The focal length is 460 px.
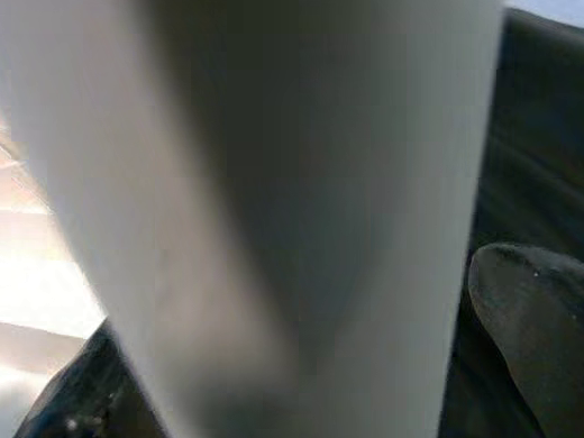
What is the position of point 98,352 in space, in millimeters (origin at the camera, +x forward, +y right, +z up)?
(66, -28, -19)

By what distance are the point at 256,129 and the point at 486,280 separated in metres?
0.047

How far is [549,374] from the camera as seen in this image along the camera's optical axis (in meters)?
0.073

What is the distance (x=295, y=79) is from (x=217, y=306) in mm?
38

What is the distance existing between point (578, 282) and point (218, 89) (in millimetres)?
65

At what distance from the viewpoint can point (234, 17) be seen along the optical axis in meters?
0.071

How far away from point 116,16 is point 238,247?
4.8cm

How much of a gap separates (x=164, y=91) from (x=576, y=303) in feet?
0.248

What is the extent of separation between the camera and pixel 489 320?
0.279 ft

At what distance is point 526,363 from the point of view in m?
0.077

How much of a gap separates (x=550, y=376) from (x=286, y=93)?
0.063 metres

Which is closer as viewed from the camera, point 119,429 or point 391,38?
point 119,429

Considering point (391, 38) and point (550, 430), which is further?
point (391, 38)

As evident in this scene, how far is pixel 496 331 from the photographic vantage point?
83 millimetres

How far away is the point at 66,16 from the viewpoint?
3.64 inches

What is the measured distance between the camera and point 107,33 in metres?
0.085

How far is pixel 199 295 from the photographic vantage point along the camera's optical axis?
0.073m

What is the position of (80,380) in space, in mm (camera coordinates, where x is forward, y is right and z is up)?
(63, -29, -22)

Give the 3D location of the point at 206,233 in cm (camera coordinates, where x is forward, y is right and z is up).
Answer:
(7.5, -1.4, -0.2)

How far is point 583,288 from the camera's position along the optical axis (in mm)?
70
